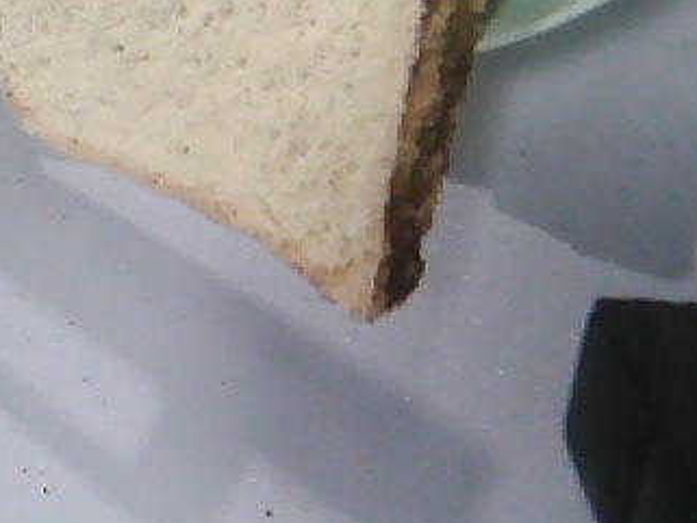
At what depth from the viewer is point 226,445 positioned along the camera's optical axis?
259mm

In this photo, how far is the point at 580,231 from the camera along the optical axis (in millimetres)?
191

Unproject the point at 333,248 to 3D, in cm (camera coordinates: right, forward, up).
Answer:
(-0.3, 17.7, 0.2)

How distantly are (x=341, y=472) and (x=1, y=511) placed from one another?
138 mm

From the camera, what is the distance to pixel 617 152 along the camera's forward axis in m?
0.183

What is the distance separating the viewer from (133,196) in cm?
26.0

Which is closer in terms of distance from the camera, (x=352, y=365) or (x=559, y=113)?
(x=559, y=113)

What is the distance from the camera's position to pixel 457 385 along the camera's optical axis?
215mm

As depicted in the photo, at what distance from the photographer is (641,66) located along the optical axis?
177mm

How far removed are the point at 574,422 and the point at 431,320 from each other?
96 mm

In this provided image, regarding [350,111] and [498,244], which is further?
[498,244]

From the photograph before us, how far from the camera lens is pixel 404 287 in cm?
17.8

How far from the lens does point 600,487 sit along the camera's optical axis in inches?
4.39

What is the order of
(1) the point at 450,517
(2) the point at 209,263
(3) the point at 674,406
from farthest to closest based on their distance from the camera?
(2) the point at 209,263
(1) the point at 450,517
(3) the point at 674,406

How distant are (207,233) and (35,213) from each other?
0.064 m

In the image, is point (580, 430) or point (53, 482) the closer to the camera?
point (580, 430)

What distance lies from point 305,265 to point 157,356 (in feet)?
0.319

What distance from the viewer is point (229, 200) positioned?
18.7 cm

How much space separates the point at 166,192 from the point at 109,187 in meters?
0.073

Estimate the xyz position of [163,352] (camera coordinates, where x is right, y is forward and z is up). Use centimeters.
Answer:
(-4.6, 26.6, -2.2)

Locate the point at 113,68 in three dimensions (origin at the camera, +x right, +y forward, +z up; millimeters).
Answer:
(-45, 199, 37)

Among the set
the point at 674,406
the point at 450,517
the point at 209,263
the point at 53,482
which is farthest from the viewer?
the point at 53,482

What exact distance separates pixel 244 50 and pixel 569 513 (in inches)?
4.07
